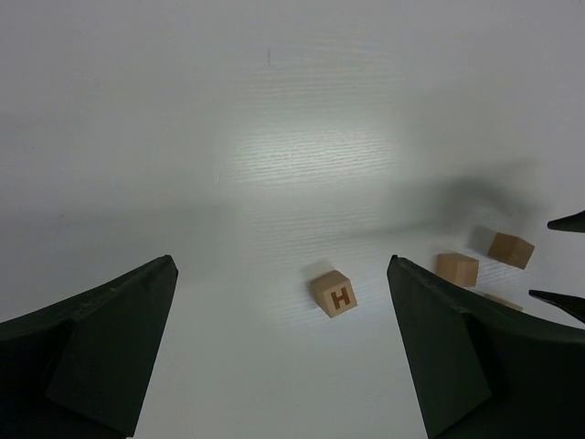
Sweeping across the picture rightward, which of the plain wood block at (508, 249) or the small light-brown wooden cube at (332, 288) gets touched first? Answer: the small light-brown wooden cube
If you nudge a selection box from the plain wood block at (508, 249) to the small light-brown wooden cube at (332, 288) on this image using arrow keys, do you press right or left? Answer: left
